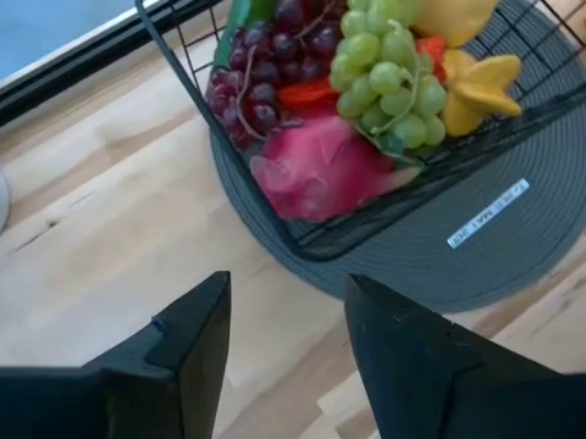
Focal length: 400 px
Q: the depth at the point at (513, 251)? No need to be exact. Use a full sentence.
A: From where the picture was taken, the point at (513, 251) is about 36 cm away.
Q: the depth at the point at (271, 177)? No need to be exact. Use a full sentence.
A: From where the picture was taken, the point at (271, 177) is about 28 cm away.
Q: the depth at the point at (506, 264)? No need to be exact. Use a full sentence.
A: From where the picture was taken, the point at (506, 264) is about 36 cm away.
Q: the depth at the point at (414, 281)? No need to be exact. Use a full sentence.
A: From where the picture was taken, the point at (414, 281) is about 35 cm away.
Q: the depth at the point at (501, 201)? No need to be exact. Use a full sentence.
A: From where the picture was taken, the point at (501, 201) is about 37 cm away.
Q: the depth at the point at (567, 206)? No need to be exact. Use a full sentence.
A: From where the picture was taken, the point at (567, 206) is about 38 cm away.
